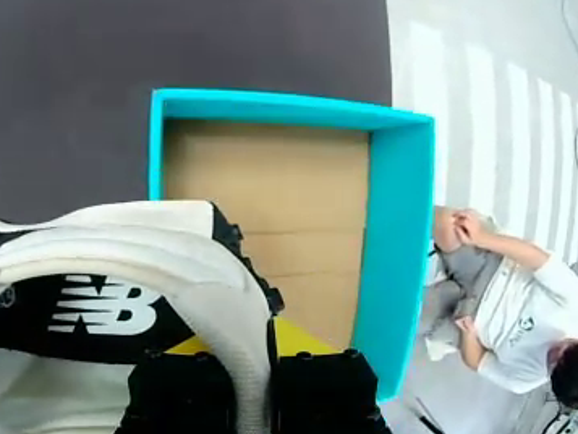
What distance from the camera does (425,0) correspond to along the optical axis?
55.40 inches

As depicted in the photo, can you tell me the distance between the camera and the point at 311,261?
48.0 cm

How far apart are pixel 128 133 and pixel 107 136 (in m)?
0.027

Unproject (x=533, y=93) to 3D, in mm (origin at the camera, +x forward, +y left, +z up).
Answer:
(1804, -1723, 804)

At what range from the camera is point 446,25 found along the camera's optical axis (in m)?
1.470

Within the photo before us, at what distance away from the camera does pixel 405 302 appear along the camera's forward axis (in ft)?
1.343

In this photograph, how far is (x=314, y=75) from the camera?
0.443 metres

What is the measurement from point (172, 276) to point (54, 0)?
0.459m

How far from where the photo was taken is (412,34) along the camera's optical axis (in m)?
1.403

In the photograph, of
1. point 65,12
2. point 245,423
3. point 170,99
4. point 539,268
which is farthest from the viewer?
point 539,268

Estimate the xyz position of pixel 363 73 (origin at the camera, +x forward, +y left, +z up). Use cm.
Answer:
(46.8, -11.5, 21.0)

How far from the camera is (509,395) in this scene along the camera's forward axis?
237.7 cm

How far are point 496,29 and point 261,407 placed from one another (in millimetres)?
2360

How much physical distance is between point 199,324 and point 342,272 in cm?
43.3

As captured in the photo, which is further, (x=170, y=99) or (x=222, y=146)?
(x=222, y=146)

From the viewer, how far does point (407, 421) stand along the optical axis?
72.91 inches

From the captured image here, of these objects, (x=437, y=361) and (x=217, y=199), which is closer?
(x=217, y=199)
